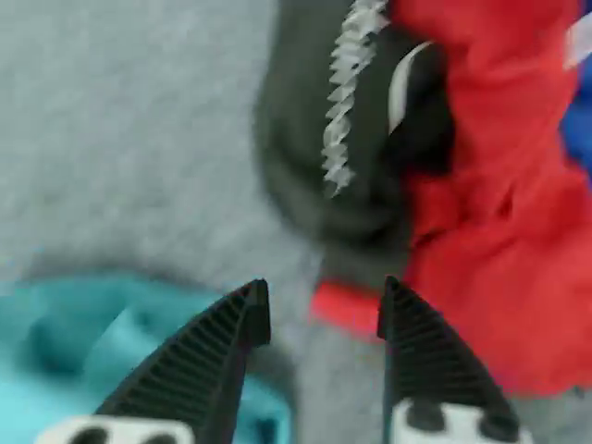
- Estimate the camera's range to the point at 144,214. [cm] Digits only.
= 27.9
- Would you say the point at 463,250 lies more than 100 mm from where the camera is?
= Yes
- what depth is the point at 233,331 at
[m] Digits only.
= 0.108
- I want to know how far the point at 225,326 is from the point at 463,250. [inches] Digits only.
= 6.8
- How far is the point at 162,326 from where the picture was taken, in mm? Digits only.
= 264
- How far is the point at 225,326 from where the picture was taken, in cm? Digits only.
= 10.9
